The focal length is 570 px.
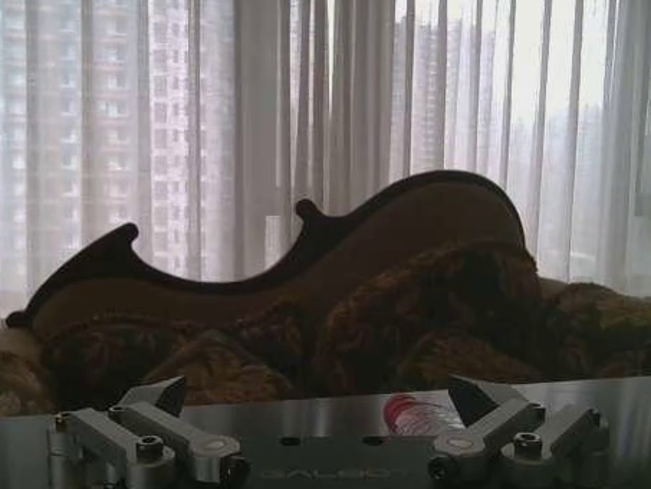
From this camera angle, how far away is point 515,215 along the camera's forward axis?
2023mm

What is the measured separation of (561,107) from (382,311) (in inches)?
67.51

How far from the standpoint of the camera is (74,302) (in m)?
1.583

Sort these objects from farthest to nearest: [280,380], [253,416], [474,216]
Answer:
1. [474,216]
2. [280,380]
3. [253,416]

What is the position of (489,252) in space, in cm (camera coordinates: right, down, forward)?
(48.8, 2.4, 172.7)

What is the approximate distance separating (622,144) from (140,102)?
7.660 ft

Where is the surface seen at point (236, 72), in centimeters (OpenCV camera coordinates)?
(-36.5, -70.2, 230.4)

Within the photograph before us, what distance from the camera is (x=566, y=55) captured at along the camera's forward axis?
2.766 metres

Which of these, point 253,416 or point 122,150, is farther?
point 122,150

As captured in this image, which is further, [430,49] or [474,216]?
[430,49]

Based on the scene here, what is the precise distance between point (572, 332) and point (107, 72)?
186.7 centimetres

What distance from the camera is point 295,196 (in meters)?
2.419

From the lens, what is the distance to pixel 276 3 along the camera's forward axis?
233.3cm

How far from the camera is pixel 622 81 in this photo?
2.886 metres

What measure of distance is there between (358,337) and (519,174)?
1543 millimetres

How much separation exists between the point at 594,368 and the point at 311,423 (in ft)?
3.953

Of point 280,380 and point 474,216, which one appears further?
point 474,216

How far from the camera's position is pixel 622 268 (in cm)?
299.8

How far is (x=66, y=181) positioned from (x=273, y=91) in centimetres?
91.0

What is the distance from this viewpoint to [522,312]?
1.708 meters

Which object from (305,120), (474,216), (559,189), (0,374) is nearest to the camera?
(0,374)

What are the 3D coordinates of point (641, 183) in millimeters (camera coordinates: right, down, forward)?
(1605, -310, 2974)

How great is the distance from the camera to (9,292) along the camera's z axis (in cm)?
212.1
